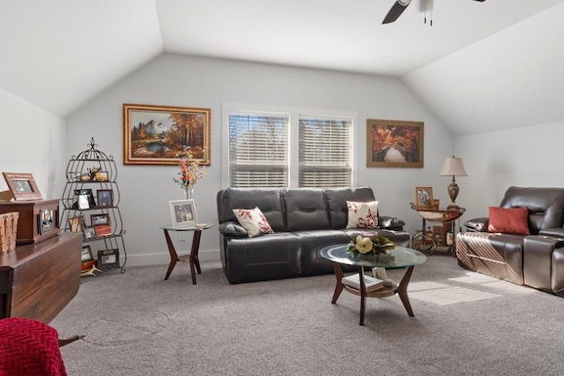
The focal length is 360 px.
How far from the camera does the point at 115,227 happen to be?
4.60 m

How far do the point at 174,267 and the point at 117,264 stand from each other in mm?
647

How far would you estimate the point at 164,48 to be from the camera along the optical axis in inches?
179

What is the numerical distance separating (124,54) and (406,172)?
435 cm

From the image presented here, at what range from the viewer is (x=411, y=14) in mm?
3458

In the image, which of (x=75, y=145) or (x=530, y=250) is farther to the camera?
(x=75, y=145)

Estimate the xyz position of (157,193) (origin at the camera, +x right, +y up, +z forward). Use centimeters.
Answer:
(-162, -7, 473)

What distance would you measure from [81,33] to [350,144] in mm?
3767

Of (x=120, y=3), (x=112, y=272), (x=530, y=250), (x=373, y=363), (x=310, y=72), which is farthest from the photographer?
(x=310, y=72)

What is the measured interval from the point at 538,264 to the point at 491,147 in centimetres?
242

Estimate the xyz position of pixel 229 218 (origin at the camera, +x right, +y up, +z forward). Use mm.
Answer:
(-642, -380, 4443)

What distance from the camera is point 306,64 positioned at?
5084 millimetres

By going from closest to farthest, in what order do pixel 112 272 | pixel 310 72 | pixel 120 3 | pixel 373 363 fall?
pixel 373 363
pixel 120 3
pixel 112 272
pixel 310 72

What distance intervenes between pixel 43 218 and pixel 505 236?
444cm

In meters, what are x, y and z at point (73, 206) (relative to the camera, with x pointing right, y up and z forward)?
(-2.25, -0.20, 3.96)

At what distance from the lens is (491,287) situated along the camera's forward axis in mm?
3637

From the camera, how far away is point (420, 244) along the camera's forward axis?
18.1ft

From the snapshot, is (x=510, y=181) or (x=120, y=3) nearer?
(x=120, y=3)

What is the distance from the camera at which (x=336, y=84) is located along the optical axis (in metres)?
5.43

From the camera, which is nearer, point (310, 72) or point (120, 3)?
point (120, 3)

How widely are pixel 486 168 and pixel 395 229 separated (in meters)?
2.05

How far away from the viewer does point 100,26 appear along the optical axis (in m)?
3.07

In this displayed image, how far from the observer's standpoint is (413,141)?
5.84 meters
